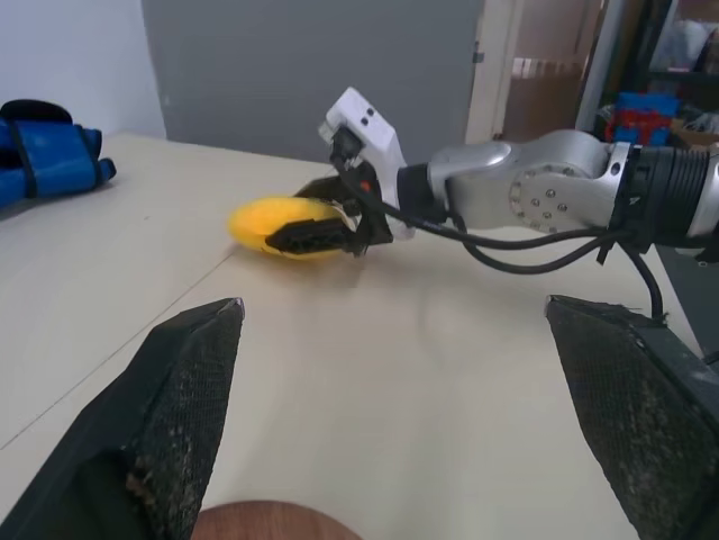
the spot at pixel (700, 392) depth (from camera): 6.0 centimeters.
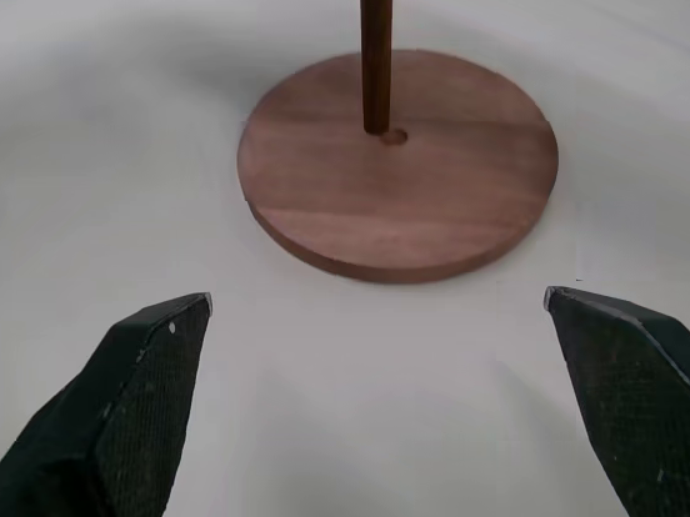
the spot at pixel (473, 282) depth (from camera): 19.2 centimeters.
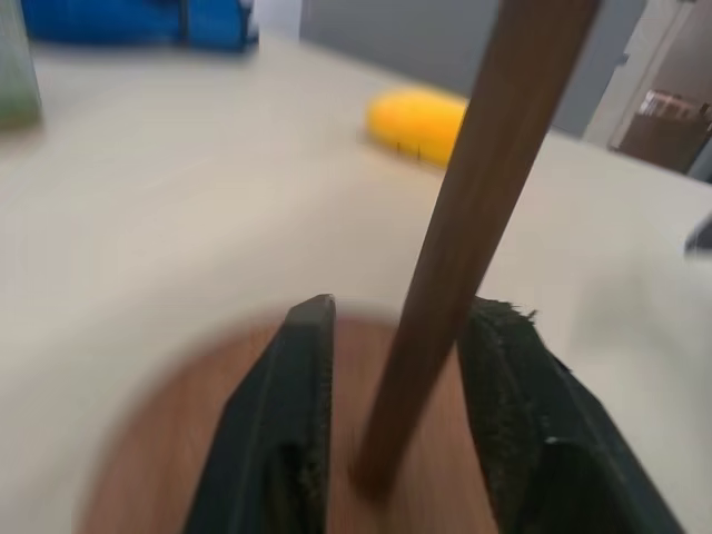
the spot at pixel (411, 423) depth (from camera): 10.5 centimeters.
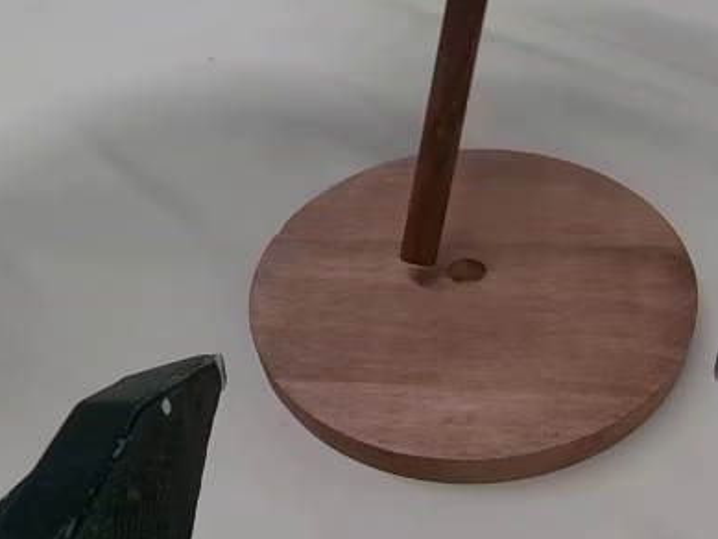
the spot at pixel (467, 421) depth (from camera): 19.3 centimeters.
